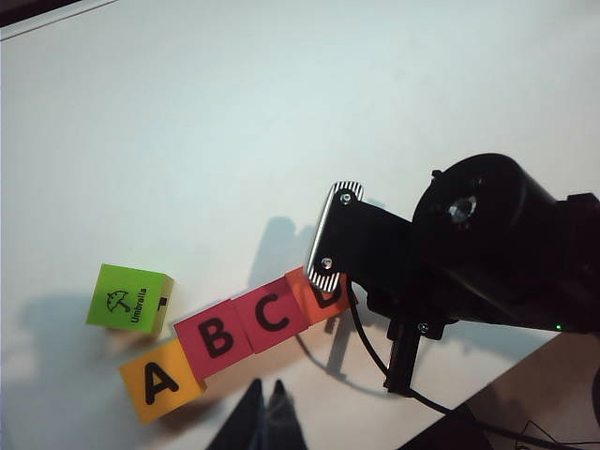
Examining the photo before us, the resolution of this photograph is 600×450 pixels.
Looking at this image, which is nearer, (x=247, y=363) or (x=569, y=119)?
(x=247, y=363)

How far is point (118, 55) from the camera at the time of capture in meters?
0.458

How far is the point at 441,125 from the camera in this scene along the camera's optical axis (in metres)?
0.493

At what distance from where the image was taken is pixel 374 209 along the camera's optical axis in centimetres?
28.7

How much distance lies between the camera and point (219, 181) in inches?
17.36

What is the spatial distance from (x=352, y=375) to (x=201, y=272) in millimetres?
179

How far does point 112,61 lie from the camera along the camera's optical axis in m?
0.455

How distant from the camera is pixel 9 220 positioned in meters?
0.404

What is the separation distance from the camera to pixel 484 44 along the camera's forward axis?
0.528 meters

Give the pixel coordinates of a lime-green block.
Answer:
[131, 298]

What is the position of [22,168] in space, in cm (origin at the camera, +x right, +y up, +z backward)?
(-27.8, 5.6, -41.7)

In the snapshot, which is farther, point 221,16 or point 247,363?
point 221,16

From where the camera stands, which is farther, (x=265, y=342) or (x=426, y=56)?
(x=426, y=56)

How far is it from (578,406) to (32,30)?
4.309ft

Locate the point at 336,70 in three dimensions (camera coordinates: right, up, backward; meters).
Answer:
(0.032, 0.179, -0.490)

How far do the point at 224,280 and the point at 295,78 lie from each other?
0.785 ft

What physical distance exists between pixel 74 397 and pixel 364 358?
26.5 centimetres

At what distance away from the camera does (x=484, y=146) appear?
49.4 cm
